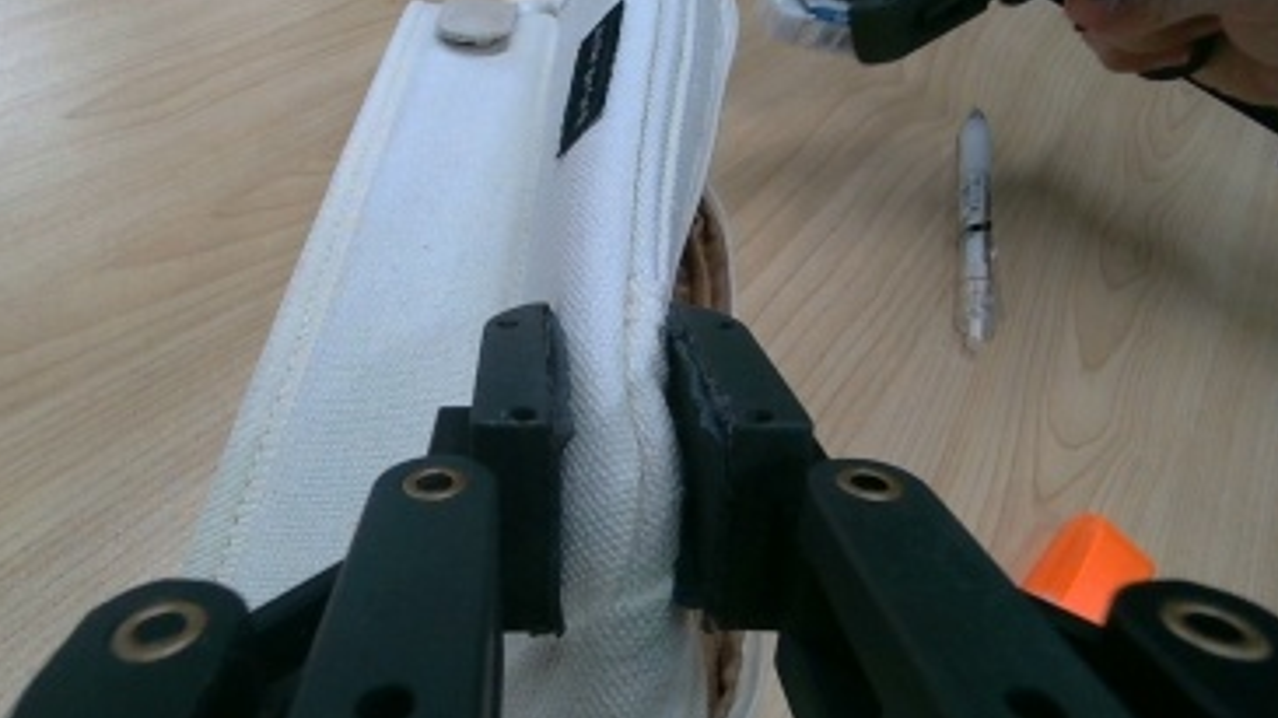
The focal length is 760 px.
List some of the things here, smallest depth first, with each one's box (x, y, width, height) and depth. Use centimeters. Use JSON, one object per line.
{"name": "orange plastic object", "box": [1022, 515, 133, 108], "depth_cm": 20.4}
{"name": "white pen", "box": [956, 109, 42, 245], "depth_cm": 27.4}

